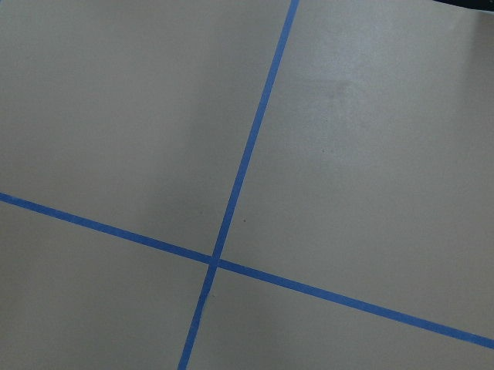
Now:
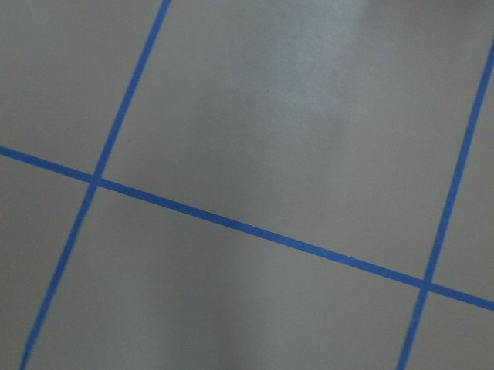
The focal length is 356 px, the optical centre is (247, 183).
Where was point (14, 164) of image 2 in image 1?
[136, 248]
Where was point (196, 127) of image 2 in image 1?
[308, 205]
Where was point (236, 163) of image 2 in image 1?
[350, 240]
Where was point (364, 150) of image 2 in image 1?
[477, 221]
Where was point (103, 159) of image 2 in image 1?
[221, 240]
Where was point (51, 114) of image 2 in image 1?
[169, 198]
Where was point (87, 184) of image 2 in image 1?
[207, 265]
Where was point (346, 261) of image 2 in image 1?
[469, 335]
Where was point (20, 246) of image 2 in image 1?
[146, 329]
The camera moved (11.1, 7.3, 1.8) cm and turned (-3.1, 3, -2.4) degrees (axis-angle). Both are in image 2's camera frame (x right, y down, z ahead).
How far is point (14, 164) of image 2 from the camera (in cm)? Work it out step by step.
In image 1: (136, 248)
Lens distortion: small
With the camera's turn undone = (136, 248) rotated by (3.1, -3, 2.4) degrees = (114, 224)
Shift in x = 114 - 14 = 100 px
Pixels from centre = 114 - 247 = -133 px
Depth = (focal length * move right - pixels from centre * move ahead) / shift = (356 * 11.1 - (-133) * 1.8) / 100 = (3951.6 - (-239.4)) / 100 = 4191 / 100 = 41.9 cm
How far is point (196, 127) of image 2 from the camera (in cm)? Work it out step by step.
In image 1: (308, 205)
Lens distortion: small
With the camera's turn undone = (308, 205) rotated by (3.1, -3, 2.4) degrees = (288, 188)
Shift in x = 288 - 196 = 92 px
Pixels from centre = 288 - 247 = 41 px
Depth = (focal length * move right - pixels from centre * move ahead) / shift = (356 * 11.1 - 41 * 1.8) / 92 = (3951.6 - 73.8) / 92 = 3877.8 / 92 = 42.1 cm
